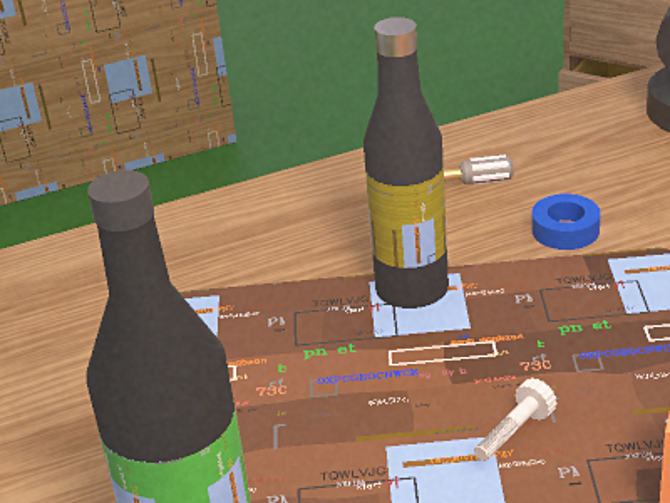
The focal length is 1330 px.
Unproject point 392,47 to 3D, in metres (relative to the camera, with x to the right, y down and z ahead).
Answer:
(0.041, -0.145, 0.943)

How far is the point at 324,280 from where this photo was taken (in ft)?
3.600

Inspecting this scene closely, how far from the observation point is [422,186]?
3.262 feet

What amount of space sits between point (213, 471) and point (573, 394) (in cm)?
32.6

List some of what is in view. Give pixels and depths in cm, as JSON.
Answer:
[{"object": "bottle", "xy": [404, 176], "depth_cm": 98.6}]

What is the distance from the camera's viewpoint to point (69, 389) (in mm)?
1011

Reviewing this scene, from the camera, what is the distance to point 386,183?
0.994 metres

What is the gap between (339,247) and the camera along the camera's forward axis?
1.136 m

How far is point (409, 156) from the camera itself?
3.206ft

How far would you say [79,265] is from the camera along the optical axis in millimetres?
1147

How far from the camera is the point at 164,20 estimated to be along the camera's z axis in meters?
2.914

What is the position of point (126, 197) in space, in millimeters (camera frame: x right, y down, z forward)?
(-101, -27, 653)
